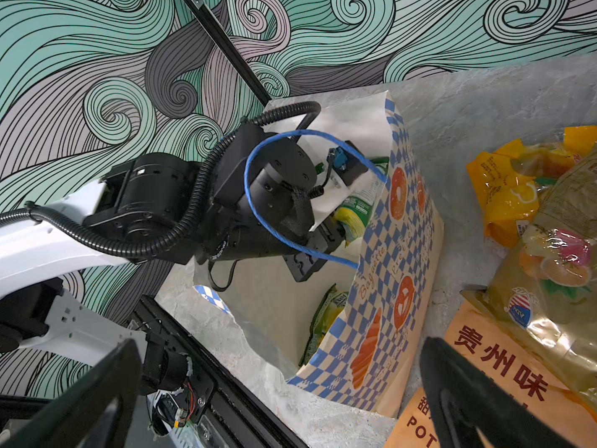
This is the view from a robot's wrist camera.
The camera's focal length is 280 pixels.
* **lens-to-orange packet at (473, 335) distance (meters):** 0.358
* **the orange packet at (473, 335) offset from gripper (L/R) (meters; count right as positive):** 0.248
